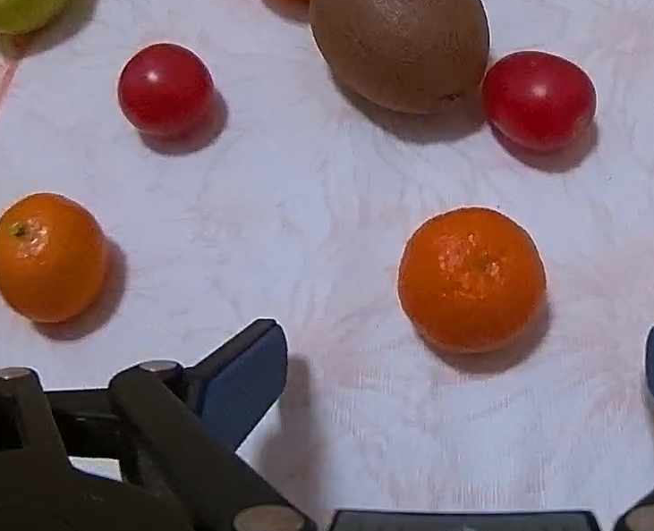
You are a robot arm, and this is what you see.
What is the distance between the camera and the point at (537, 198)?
190mm.
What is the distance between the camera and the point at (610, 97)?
201mm.
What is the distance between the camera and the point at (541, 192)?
190mm.
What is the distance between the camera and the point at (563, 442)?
158mm.
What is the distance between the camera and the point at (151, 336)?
192mm.
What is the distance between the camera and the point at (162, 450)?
78mm.
